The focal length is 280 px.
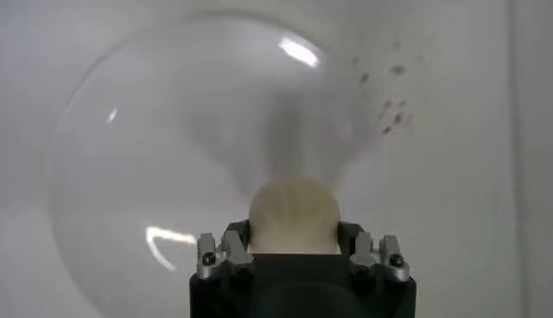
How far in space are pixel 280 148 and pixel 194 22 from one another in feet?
0.515

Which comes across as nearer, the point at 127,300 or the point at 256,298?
the point at 256,298

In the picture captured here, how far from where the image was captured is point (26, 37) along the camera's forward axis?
0.889 feet

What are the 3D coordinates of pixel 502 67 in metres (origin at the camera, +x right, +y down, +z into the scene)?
(0.270, -0.112, 0.340)

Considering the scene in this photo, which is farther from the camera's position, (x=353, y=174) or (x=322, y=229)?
(x=353, y=174)

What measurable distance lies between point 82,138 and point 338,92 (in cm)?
25.1

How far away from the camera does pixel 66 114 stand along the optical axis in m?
0.275

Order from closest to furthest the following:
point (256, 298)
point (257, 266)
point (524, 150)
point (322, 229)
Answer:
point (256, 298), point (257, 266), point (322, 229), point (524, 150)

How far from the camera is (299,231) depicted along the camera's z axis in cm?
21.3

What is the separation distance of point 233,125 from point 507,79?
33.4cm

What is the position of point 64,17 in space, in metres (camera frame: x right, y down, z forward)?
(-0.212, -0.140, 0.276)

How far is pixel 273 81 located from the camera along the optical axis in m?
0.293

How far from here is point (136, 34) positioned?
284mm

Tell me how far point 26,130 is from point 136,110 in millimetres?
107

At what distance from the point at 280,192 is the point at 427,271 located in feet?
0.734

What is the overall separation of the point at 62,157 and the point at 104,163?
3.3 cm

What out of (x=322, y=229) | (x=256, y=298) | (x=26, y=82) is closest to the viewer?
(x=256, y=298)

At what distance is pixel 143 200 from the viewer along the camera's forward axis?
0.919 feet

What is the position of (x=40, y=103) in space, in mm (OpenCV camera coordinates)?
(-233, -55, 272)

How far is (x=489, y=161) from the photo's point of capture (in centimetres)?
33.7

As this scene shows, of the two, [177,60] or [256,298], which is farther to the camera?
[177,60]

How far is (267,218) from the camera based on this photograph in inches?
8.58

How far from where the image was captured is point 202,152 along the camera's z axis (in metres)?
0.289
